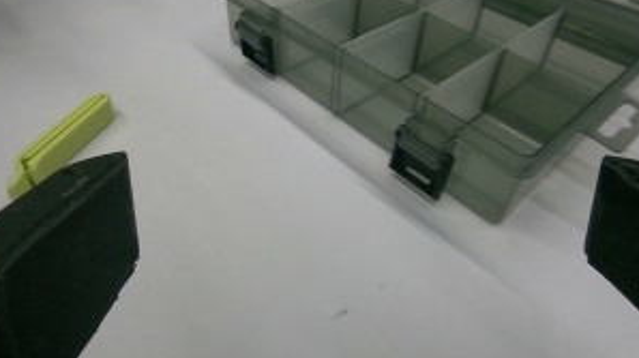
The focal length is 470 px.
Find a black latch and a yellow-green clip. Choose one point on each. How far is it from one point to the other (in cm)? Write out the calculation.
Black latch: at (421, 163), depth ≈ 19.5 cm
Yellow-green clip: at (69, 136), depth ≈ 20.8 cm
Difference across the image ≈ 15.5 cm
Depth difference = 20.8 − 19.5 = 1.3 cm
Distance = √(difference across the image² + depth difference²) = √(15.5² + 1.3²) = 15.6 cm
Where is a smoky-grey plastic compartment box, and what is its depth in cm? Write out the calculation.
Location: (496, 91)
Opposite edges: (227, 1), (638, 130)
Apparent span = √((638 − 227)² + (130 − 1)²) = 431 px
True span ≈ 21.1 cm
Depth = focal length × true span / apparent span = 470 × 21.1 / 431 = 23.0 cm
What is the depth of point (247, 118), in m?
0.241
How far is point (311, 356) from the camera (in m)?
0.152
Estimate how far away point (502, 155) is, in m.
0.170
